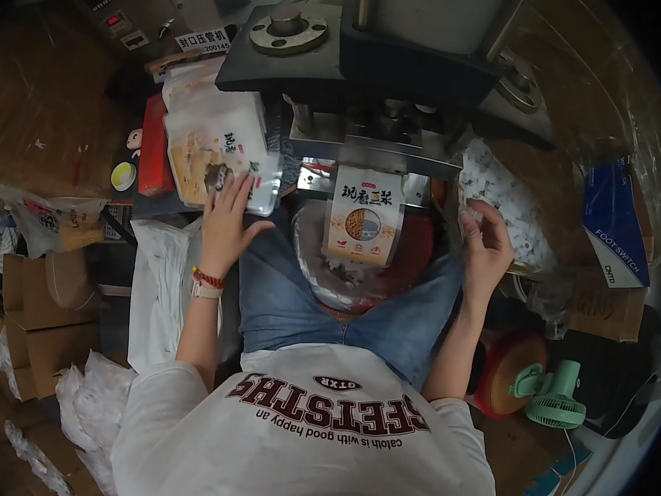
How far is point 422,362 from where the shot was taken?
0.489 metres

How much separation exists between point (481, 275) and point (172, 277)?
52.7 centimetres

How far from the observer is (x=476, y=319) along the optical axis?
0.945 ft

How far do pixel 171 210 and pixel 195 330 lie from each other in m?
0.217

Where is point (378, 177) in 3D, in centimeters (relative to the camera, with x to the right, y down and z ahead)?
(6.8, -10.0, 34.7)

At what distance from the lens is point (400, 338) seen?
48.3cm

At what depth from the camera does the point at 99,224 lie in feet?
1.413

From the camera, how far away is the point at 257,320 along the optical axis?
494mm

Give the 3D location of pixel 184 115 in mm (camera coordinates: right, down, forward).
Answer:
(-248, -235, 346)

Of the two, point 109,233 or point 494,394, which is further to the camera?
point 109,233

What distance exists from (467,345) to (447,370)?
5.0cm

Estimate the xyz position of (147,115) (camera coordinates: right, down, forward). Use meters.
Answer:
(-0.350, -0.266, 0.351)

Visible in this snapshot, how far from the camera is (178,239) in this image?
472mm

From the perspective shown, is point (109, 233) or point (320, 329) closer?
point (320, 329)

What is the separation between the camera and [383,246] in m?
0.373

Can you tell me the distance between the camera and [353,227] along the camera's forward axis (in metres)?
0.361

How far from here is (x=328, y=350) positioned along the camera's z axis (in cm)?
36.1

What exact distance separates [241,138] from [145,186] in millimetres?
188

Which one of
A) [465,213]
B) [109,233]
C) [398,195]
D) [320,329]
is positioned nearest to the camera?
[465,213]

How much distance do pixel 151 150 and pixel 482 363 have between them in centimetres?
104.4

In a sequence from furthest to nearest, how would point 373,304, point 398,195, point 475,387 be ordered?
point 475,387, point 373,304, point 398,195

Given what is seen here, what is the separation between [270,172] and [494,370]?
825 millimetres

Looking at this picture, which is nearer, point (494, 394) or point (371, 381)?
point (371, 381)
